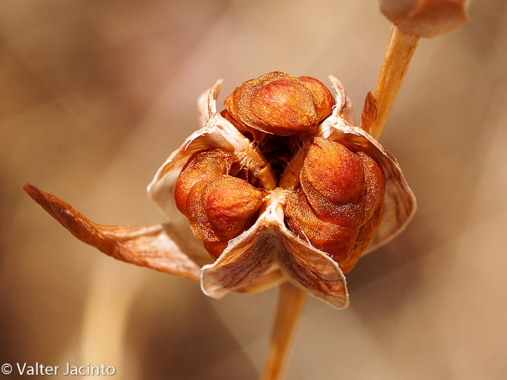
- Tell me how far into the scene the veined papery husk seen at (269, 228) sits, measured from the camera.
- Somewhere near 1.3 in.
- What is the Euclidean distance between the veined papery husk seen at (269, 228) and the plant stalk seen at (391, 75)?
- They're about 0.4 in apart.
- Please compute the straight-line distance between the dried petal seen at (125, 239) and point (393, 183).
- roughly 0.5 in
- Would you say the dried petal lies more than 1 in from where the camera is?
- yep
